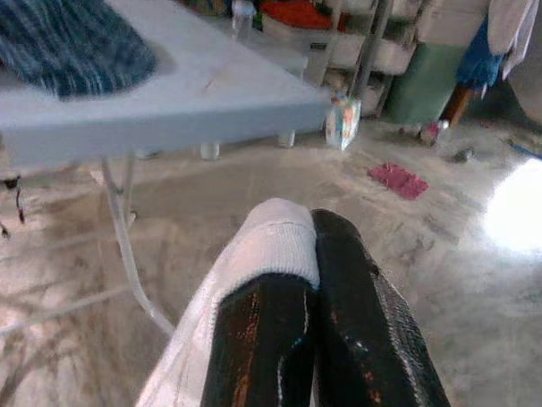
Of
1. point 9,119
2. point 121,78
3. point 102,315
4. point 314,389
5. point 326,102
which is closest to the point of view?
point 314,389

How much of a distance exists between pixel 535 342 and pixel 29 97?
56.94 inches

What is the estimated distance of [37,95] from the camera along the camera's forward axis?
343 mm

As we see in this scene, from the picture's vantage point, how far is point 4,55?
1.064 ft

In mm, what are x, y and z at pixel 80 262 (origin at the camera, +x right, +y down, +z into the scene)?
(-565, 175, 1094)

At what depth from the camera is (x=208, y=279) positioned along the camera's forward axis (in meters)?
0.082

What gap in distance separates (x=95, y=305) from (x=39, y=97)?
0.794 meters

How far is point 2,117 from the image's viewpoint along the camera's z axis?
0.302m

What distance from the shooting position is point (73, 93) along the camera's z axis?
0.351m

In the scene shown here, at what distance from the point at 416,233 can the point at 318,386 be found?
5.037ft

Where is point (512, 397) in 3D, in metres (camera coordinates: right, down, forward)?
(0.650, 0.523, 0.979)

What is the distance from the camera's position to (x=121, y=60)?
424 mm

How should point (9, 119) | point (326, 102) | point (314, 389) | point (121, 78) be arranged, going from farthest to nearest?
point (326, 102) > point (121, 78) > point (9, 119) > point (314, 389)

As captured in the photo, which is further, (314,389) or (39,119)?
(39,119)

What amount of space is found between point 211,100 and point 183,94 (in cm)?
3.2

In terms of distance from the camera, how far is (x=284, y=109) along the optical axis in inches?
17.64

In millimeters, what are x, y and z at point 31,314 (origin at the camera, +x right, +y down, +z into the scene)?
(-617, 286, 952)

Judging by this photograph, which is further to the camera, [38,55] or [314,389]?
[38,55]

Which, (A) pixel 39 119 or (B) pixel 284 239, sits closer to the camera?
(B) pixel 284 239

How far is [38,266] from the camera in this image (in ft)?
3.488

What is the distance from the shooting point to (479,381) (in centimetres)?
100.1

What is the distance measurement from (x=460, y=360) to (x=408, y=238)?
0.511m

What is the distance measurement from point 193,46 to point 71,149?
1.084 feet
